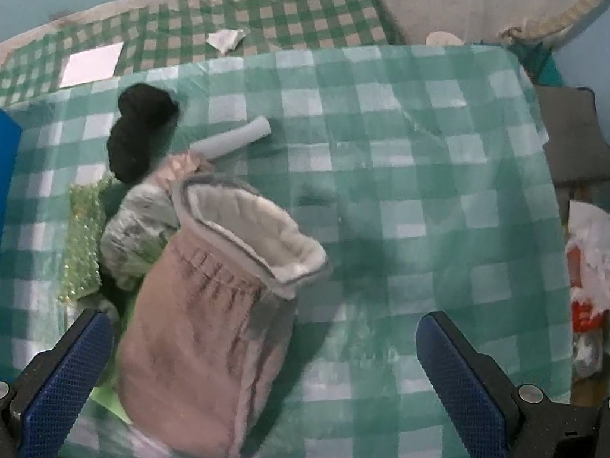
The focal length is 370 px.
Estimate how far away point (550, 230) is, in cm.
24.4
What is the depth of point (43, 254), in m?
0.310
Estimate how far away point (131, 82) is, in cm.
35.8
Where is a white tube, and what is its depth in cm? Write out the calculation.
Pixel: (214, 147)
Edge pixels: (198, 153), (269, 125)
Size in the image = √((269 − 198)² + (153 − 125)²) = 76 px
Physical size ≈ 6.4 cm
Distance = focal length × physical size / size in the image = 370 × 6.4 / 76 = 31.2 cm
